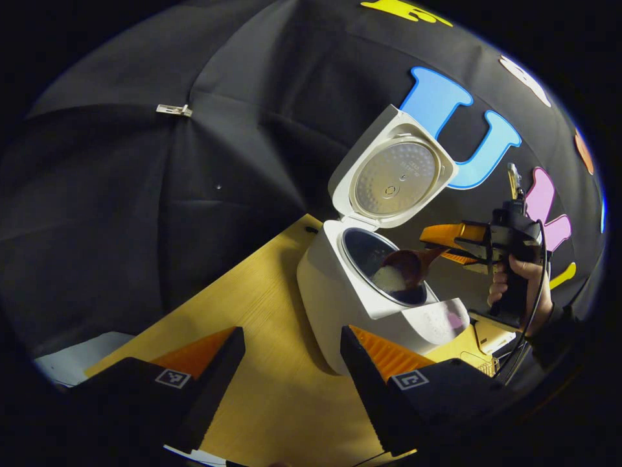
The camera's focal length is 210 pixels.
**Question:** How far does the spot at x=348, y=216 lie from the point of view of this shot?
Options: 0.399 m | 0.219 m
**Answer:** 0.399 m

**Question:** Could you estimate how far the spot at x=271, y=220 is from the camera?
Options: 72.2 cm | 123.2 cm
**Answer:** 72.2 cm

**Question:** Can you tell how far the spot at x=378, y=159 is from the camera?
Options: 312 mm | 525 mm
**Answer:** 312 mm

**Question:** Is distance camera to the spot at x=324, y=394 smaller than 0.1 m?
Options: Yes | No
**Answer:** No

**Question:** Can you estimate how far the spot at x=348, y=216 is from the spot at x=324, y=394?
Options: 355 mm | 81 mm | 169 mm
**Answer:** 355 mm

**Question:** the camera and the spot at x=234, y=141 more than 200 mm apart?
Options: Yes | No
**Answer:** Yes

